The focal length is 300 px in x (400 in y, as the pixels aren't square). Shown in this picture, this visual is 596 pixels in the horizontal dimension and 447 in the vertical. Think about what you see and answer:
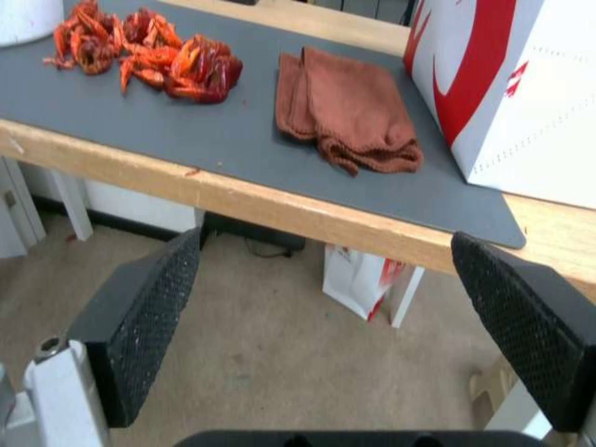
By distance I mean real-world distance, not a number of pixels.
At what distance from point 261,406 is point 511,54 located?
893 millimetres

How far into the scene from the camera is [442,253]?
0.764ft

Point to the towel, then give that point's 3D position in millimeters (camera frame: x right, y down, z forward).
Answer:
(348,115), at (54, -87, 323)

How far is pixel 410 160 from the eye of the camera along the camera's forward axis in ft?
0.948

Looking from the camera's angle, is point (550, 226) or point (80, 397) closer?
point (80, 397)

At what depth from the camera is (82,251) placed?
1.158 m

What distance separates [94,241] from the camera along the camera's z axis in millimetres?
1191

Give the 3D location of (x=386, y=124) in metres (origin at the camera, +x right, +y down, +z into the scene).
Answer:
(0.093, -0.078, 0.317)

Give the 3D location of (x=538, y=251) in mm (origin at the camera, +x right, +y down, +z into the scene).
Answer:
(193, 17, 240)

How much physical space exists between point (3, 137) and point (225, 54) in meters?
0.207

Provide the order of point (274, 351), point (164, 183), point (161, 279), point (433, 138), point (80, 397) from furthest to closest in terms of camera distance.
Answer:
point (274, 351)
point (433, 138)
point (164, 183)
point (161, 279)
point (80, 397)

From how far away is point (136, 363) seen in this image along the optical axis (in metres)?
0.078

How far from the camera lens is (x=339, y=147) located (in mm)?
270

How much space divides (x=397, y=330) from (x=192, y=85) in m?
1.004

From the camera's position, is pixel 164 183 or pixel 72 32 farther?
pixel 72 32

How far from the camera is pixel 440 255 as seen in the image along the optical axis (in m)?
0.234

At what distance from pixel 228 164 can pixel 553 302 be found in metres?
0.223

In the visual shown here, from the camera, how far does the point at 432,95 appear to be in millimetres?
368
